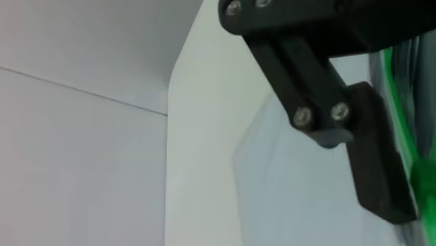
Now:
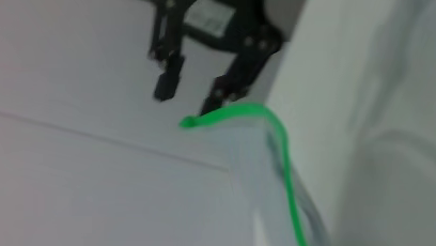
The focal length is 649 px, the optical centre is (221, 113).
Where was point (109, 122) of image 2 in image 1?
[21, 55]
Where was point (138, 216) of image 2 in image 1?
[49, 152]
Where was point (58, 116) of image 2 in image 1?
out of view
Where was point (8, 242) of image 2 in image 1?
out of view
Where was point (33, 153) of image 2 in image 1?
out of view
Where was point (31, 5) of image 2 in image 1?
out of view
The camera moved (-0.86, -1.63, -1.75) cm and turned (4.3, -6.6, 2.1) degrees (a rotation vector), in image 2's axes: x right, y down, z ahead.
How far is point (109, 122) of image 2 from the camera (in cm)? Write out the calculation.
Same point in image 1: (21, 55)
Lens distortion: small
Without the rotation = (21, 55) rotated by (-4.3, 6.6, -2.1) degrees = (100, 111)
Shift in y = 111 - 122 = -11 px
Pixels from centre = 111 - 113 = -2 px
Depth = (focal length × move down - pixels from centre × move ahead) / shift = (649 × (-1.63) - (-2) × (-1.75)) / (-11) = (-1057.87 - 3.5) / (-11) = -1061.37 / (-11) = 96.5 cm
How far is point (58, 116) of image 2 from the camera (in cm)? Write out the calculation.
Same point in image 1: out of view, so can't triangulate
Depth by eye ≈ 93.5 cm
